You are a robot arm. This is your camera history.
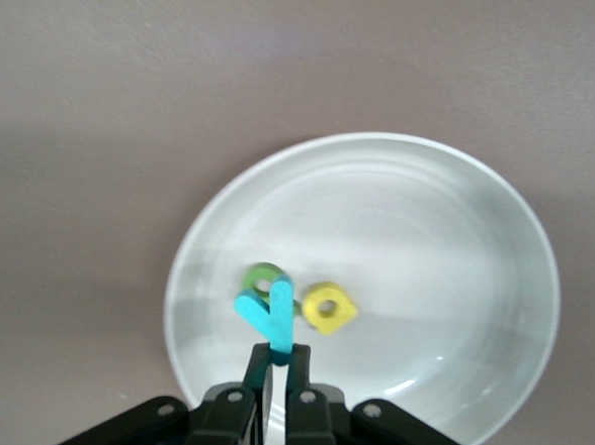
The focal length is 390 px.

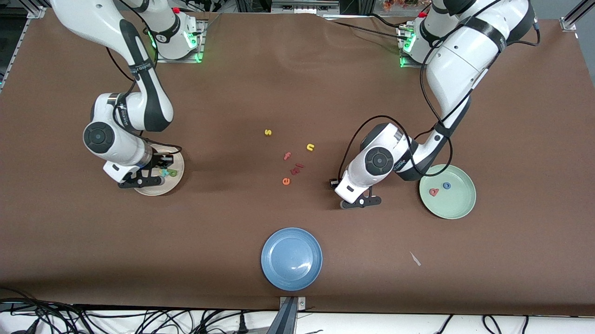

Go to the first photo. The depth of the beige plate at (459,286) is 21cm.
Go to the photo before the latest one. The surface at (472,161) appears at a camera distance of 17cm.
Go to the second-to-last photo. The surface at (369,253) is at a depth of 21cm.
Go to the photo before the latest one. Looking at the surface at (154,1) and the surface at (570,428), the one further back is the surface at (570,428).
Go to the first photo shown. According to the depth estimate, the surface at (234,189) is 18cm from the camera.
